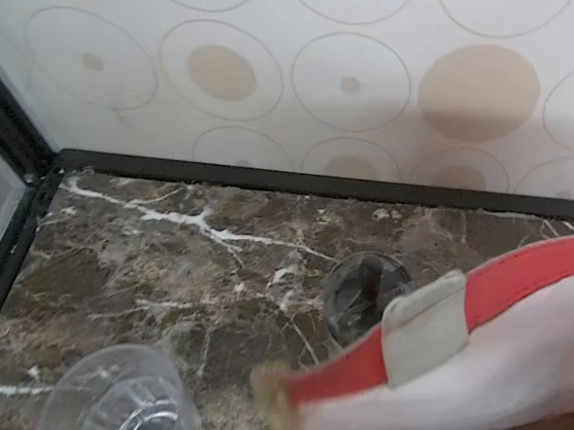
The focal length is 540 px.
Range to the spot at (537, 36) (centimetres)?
About 38.6 cm.
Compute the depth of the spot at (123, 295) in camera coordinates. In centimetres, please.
About 49.6 cm.
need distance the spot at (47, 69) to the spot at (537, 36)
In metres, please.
About 0.421 m.
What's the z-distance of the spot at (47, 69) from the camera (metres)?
About 0.530 m.
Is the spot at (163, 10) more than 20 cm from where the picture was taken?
Yes.
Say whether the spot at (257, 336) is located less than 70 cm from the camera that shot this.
Yes.
